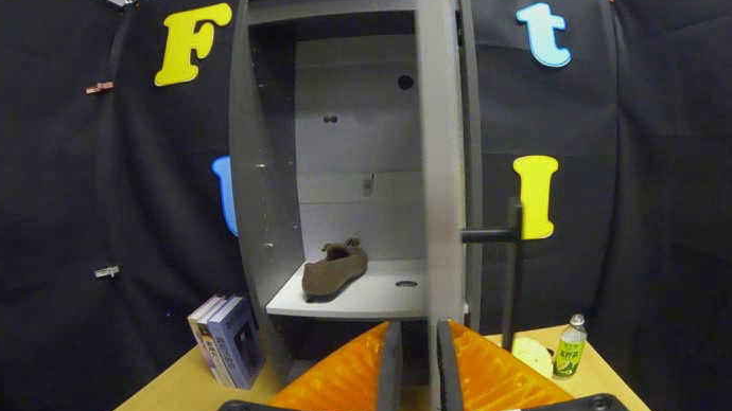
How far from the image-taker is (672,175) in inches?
8.67

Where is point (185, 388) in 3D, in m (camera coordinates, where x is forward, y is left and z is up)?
(0.272, 0.194, -0.216)

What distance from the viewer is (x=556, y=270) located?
0.296 m

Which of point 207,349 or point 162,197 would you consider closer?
point 207,349

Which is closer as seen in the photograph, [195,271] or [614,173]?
[614,173]

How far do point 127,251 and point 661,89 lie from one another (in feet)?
2.129

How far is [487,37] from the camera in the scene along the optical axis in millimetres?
274

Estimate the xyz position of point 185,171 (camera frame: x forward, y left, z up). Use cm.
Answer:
(36.5, 21.2, 4.0)

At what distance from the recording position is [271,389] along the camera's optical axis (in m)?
0.285

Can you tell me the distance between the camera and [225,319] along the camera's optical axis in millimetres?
263

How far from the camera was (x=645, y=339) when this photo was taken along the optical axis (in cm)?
24.2

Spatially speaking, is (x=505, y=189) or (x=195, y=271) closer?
(x=505, y=189)

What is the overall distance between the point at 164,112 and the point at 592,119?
1.529 feet

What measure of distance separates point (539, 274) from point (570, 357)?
0.428 feet

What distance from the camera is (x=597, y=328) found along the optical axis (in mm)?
299

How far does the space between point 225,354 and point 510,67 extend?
39.2 centimetres

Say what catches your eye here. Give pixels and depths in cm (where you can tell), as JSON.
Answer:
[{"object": "pale shelf", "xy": [381, 296]}, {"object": "green-labelled bottle", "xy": [570, 346], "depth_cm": 18.1}, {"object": "grey shoe cabinet", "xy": [264, 204]}, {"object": "brown shoe", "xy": [334, 269]}]

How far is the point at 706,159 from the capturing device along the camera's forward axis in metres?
0.180
